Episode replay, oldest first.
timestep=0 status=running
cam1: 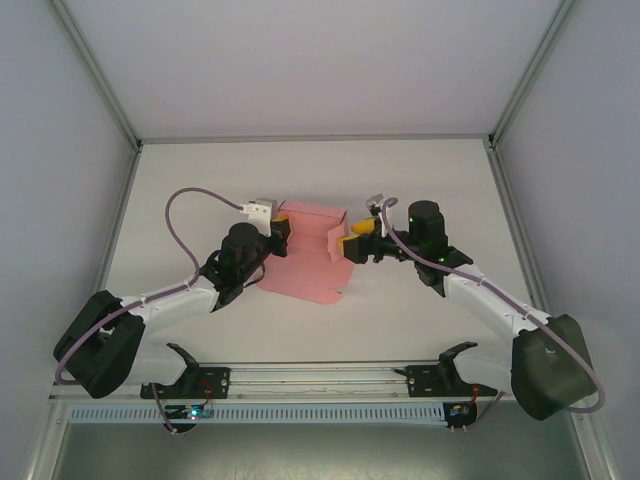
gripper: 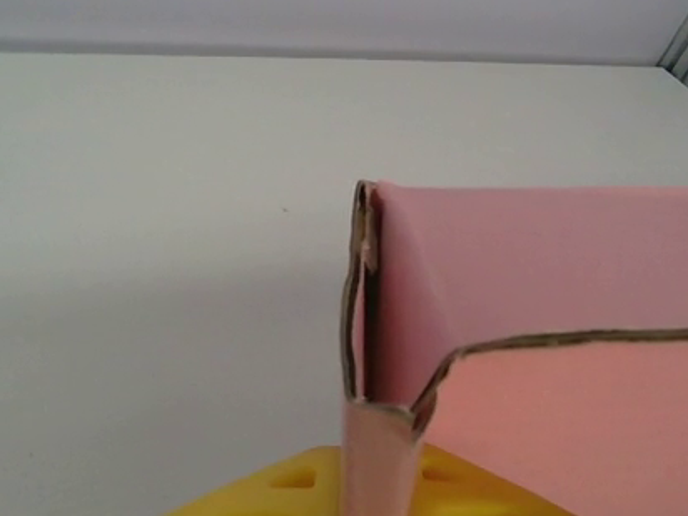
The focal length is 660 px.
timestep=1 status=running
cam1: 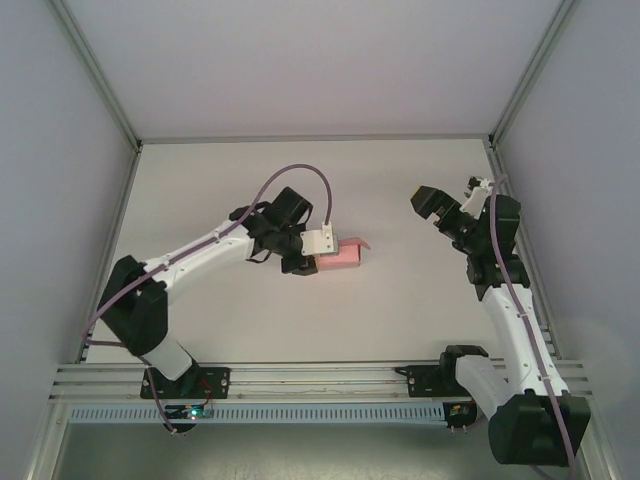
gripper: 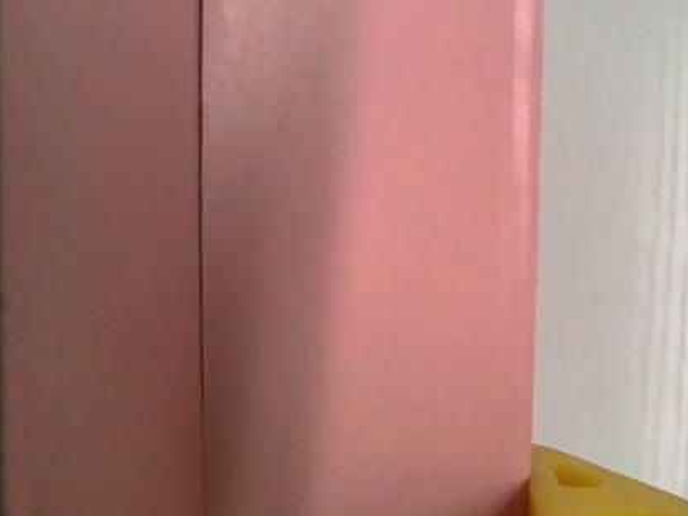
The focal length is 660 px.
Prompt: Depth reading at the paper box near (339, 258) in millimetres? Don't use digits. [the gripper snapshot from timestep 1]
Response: sixty-four millimetres

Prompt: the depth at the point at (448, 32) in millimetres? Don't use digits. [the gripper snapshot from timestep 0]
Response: six hundred thirty millimetres

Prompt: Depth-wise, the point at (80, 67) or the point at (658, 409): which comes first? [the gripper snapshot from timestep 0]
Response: the point at (658, 409)

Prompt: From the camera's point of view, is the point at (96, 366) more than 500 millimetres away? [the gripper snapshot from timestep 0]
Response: nope

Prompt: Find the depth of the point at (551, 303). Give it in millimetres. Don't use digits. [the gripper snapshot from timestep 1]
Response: two hundred eight millimetres

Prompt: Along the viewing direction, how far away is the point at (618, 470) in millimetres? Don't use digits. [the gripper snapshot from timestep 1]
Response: two hundred one millimetres

